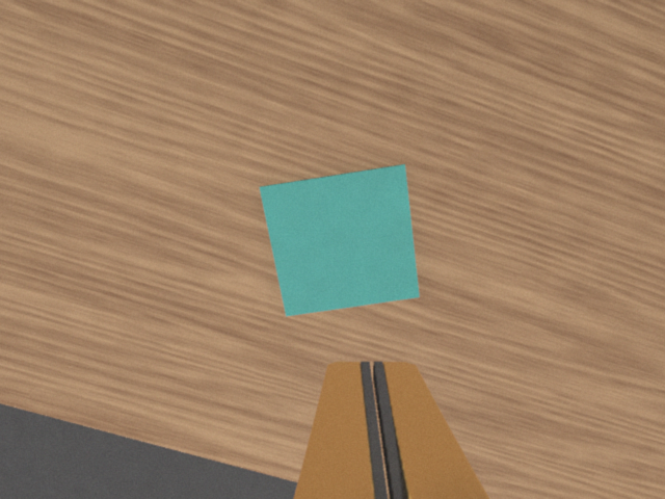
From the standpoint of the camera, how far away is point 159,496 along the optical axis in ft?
5.361

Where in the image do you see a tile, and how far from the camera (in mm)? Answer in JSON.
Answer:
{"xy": [342, 239], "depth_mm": 412}

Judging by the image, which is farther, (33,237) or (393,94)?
(33,237)

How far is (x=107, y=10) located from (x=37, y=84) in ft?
0.231

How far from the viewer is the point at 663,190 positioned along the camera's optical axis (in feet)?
1.328

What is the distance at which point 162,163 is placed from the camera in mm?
392

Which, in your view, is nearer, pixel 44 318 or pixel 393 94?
pixel 393 94

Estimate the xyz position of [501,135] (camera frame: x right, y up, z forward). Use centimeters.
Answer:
(11.8, 8.0, 38.9)

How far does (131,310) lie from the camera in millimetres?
433

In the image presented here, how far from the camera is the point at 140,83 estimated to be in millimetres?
373

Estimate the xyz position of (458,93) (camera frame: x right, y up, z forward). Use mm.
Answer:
(86, 107, 378)

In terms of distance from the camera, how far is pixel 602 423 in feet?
1.568

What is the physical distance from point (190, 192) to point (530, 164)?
0.805 ft

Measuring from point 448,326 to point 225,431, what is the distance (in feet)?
0.690

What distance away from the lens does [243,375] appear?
0.456 m

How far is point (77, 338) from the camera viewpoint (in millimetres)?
441

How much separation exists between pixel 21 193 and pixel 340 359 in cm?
27.1
